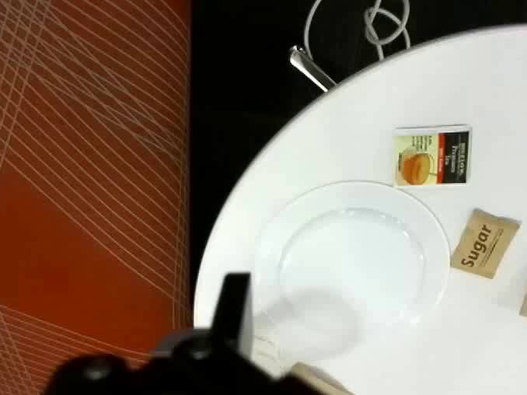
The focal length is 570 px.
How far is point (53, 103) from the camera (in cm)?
73.4
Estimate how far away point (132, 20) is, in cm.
69.8
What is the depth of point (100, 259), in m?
0.844
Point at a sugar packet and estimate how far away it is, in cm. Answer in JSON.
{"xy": [484, 244], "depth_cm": 53.7}
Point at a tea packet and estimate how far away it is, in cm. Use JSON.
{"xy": [432, 155], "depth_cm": 49.6}
